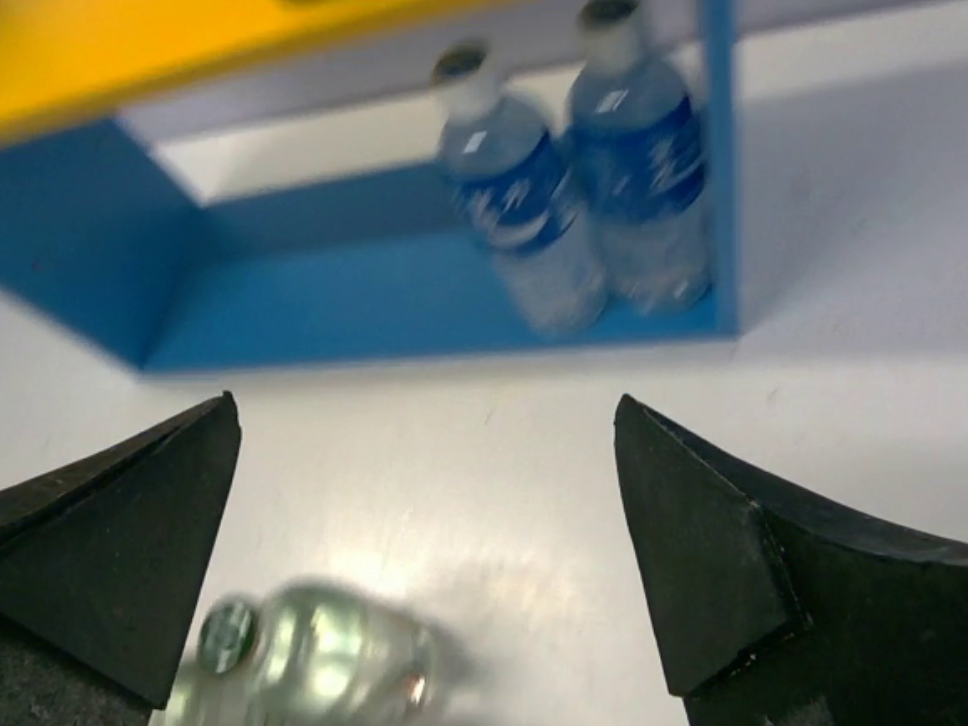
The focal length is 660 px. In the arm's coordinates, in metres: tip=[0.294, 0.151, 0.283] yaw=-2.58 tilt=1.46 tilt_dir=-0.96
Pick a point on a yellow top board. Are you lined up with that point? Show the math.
Yellow top board: at (74, 27)
Going straight down, the gripper lands at: (629, 616)
Error right in the image ≈ -0.208 m
Error up in the image ≈ 0.259 m
Image right, in the arm's axes = (cos(yaw), sin(yaw)) = (cos(-2.58), sin(-2.58)) = (-0.846, -0.533)
Image up, in the arm's axes = (-sin(yaw), cos(yaw)) = (0.533, -0.846)
Move = error right * image right + error up * image up = -0.208 * (-0.846, -0.533) + 0.259 * (0.533, -0.846) = (0.314, -0.108) m
Target = tip + move = (0.294, 0.151) + (0.314, -0.108) = (0.608, 0.043) m
Length of the move = sqrt(0.314^2 + (-0.108)^2) = 0.332 m
Lined up (within 0.02 m)? 0.332 >= 0.02, so no
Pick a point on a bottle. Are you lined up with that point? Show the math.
Bottle: at (520, 199)
Going straight down, the gripper lands at: (629, 616)
Error right in the image ≈ -0.004 m
Error up in the image ≈ 0.174 m
Image right, in the arm's axes = (cos(yaw), sin(yaw)) = (cos(-2.58), sin(-2.58)) = (-0.846, -0.533)
Image up, in the arm's axes = (-sin(yaw), cos(yaw)) = (0.533, -0.846)
Move = error right * image right + error up * image up = -0.004 * (-0.846, -0.533) + 0.174 * (0.533, -0.846) = (0.096, -0.145) m
Target = tip + move = (0.294, 0.151) + (0.096, -0.145) = (0.390, 0.006) m
Length of the move = sqrt(0.096^2 + (-0.145)^2) = 0.174 m
Lined up (within 0.02 m)? 0.174 >= 0.02, so no
